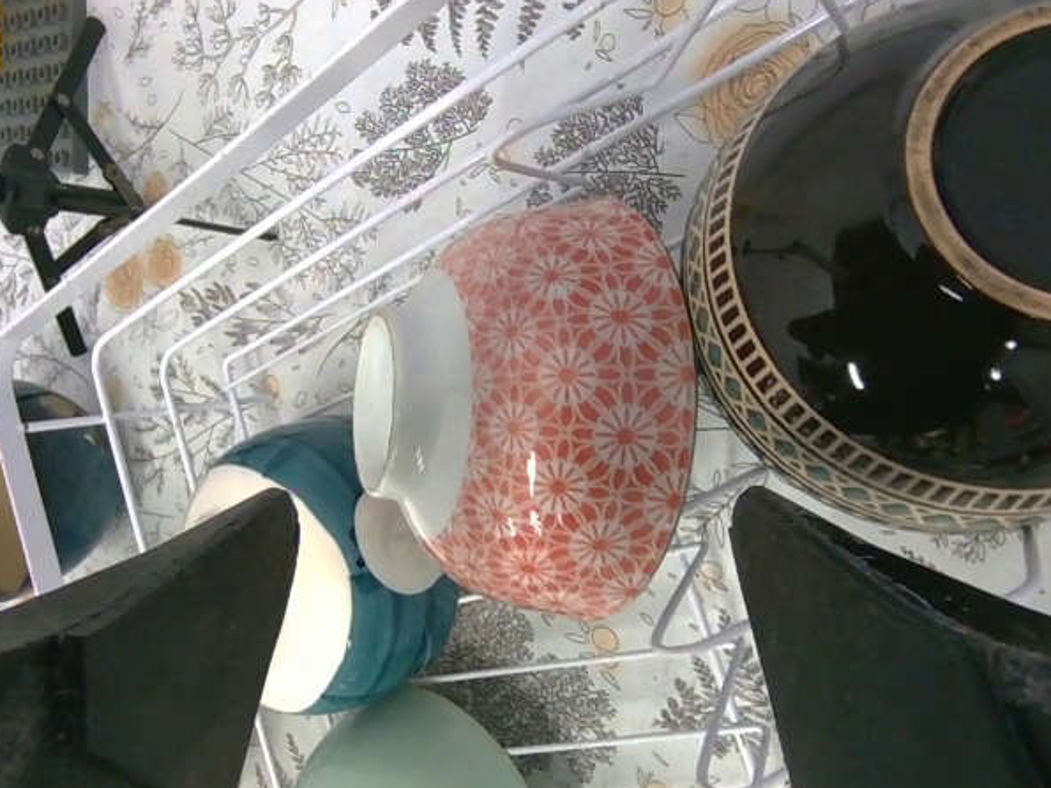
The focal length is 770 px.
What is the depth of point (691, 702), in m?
0.273
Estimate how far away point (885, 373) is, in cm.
12.8
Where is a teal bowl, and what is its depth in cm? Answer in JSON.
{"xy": [362, 636], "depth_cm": 25.6}
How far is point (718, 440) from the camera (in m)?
0.258
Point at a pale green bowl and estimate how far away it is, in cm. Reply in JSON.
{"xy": [408, 765], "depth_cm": 27.4}
